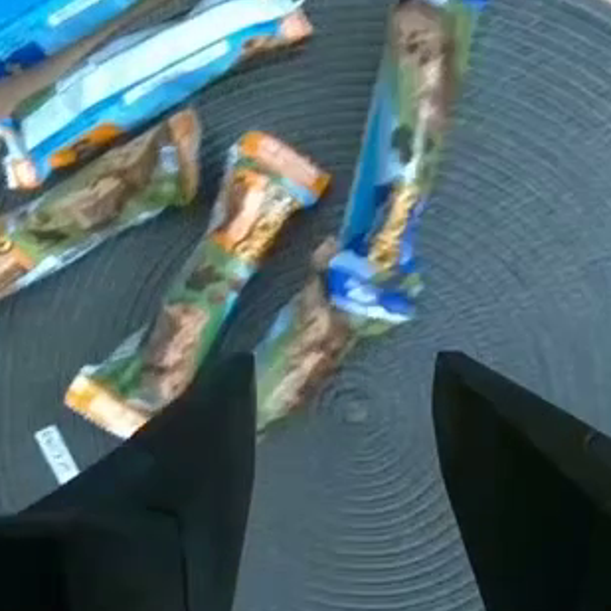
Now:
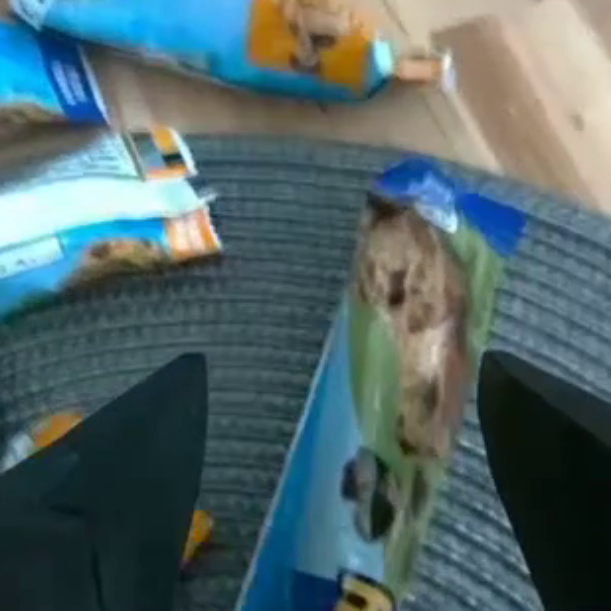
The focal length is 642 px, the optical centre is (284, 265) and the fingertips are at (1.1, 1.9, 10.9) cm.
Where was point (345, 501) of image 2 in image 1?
[392, 150]
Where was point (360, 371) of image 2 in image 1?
[396, 89]
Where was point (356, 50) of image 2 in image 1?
out of view
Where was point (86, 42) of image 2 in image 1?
out of view
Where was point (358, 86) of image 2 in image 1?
out of view
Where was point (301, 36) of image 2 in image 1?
out of view
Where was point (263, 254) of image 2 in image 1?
[338, 30]
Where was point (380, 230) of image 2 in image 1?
[401, 10]
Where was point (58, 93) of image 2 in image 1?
out of view
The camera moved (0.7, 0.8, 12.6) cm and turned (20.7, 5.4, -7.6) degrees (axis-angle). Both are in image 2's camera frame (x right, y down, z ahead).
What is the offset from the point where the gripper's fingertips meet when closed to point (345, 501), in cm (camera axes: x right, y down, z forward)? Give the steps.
Same point in image 1: (392, 150)
Lens distortion: small
With the camera's turn undone = (392, 150) rotated by (-20.7, -5.4, 7.6) degrees = (329, 395)
Shift in y = 395 - 501 = -106 px
Pixels from centre = 395 - 265 = 130 px
Depth = (focal length * move down - pixels from centre * move ahead) / shift = (642 * 0.8 - 130 * 12.6) / (-106) = (513.6 - 1638) / (-106) = -1124.4 / (-106) = 10.6 cm
Right of the camera = (x - centre x) * depth / focal length = (345 - 284) * 10.6 / 642 = 1.0 cm
Down from the camera = (y - centre y) * depth / focal length = (501 - 265) * 10.6 / 642 = 3.9 cm
Offset = (right, down, depth) - fingertips = (1.0, 3.9, 10.6) - (1.1, 1.9, 10.9) = (-0.1, 2.0, -0.3) cm
Between the fingers? no
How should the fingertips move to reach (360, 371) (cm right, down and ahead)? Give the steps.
Same point in image 1: (396, 89)
Lens distortion: small
With the camera's turn undone = (396, 89) rotated by (-20.7, -5.4, 7.6) degrees = (338, 337)
Shift in y = 337 - 371 = -34 px
Pixels from centre = 337 - 265 = 72 px
Depth = (focal length * move down - pixels from centre * move ahead) / shift = (642 * 0.8 - 72 * 12.6) / (-34) = (513.6 - 907.2) / (-34) = -393.6 / (-34) = 11.6 cm
Right of the camera = (x - centre x) * depth / focal length = (360 - 284) * 11.6 / 642 = 1.4 cm
Down from the camera = (y - centre y) * depth / focal length = (371 - 265) * 11.6 / 642 = 1.9 cm
Offset = (right, down, depth) - fingertips = (1.4, 1.9, 11.6) - (1.1, 1.9, 10.9) = (0.3, 0.0, 0.7) cm
Between the fingers? maybe
